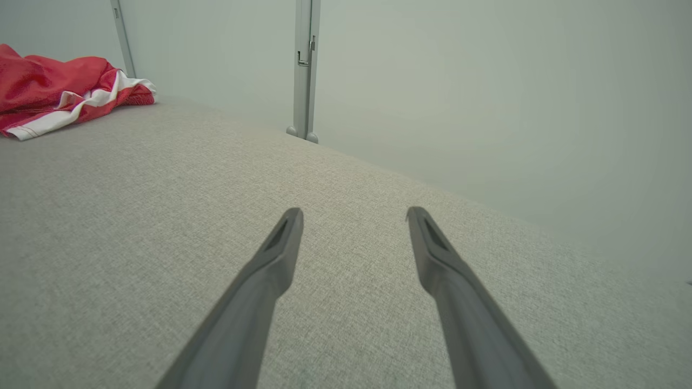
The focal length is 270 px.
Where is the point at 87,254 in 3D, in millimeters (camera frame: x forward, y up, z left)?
(173, -41, 174)

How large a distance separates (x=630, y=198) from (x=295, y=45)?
0.75 m

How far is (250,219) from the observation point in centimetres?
21.8

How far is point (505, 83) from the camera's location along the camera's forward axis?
0.48m

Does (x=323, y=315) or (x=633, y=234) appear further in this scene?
(x=633, y=234)

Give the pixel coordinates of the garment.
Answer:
[59, 94]

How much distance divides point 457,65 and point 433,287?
1.764ft

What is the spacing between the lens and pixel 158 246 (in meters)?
0.18

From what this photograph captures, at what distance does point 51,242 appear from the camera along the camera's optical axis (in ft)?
0.59

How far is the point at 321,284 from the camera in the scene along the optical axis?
0.576 ft

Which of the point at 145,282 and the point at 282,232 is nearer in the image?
the point at 282,232

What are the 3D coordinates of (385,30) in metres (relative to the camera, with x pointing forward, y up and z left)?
(0.548, 0.337, -0.080)

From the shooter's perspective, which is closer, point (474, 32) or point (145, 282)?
point (145, 282)

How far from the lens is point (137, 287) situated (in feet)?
0.52

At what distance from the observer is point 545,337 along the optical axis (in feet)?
0.55

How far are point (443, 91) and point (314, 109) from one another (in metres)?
0.34

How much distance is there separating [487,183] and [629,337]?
0.42 meters

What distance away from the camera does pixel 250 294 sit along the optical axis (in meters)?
0.07
